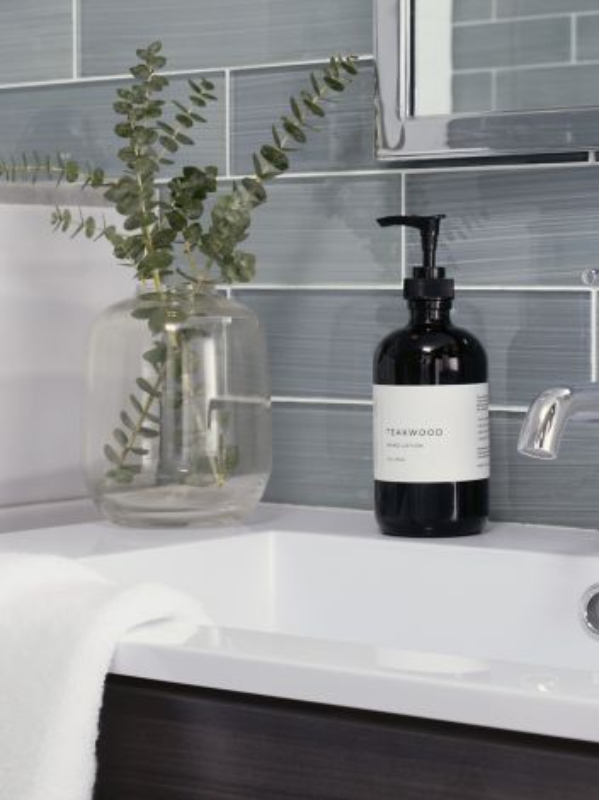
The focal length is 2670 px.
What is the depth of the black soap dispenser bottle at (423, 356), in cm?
147.1
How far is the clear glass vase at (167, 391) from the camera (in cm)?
152.9
